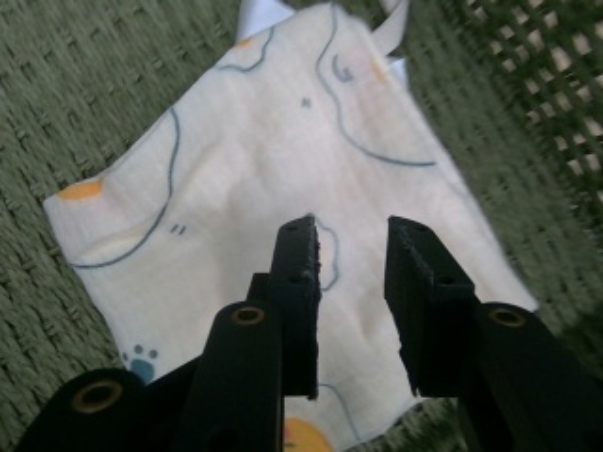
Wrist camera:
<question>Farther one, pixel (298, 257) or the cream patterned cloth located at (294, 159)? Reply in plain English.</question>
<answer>The cream patterned cloth located at (294, 159), it's more distant.</answer>
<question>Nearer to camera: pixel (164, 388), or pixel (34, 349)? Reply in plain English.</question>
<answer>Pixel (164, 388), by the look of it.</answer>
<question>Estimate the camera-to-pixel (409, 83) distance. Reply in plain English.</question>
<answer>Roughly 7.1 inches.</answer>
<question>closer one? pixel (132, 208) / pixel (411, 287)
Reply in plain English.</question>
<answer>That's pixel (411, 287).</answer>
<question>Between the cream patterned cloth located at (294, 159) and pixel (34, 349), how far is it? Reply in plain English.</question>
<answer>Close to 5.1 inches.</answer>
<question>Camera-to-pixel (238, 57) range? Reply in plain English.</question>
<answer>It's about 6.2 inches away.</answer>
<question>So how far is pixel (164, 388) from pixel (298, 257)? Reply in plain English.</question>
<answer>The distance is about 1.4 inches.</answer>
